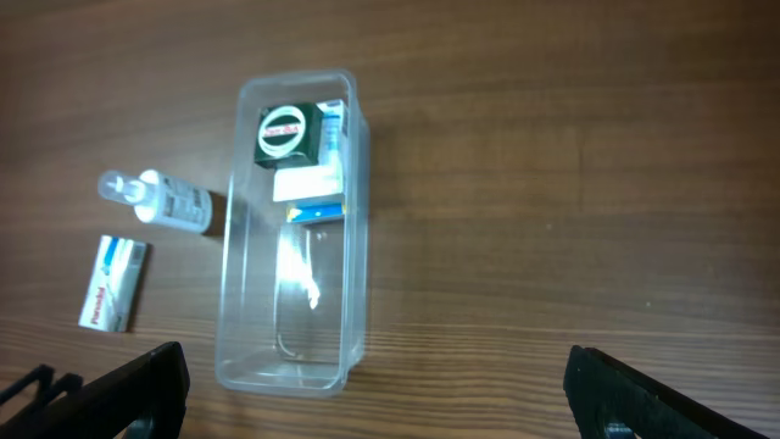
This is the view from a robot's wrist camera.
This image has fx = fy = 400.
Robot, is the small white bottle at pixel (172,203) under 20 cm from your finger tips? nope
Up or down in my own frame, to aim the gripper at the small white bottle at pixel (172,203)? down
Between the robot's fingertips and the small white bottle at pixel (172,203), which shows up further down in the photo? the robot's fingertips
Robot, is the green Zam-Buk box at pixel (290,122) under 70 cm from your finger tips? yep
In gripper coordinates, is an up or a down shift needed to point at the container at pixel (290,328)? down
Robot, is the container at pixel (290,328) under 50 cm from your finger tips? yep
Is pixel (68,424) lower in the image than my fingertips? yep
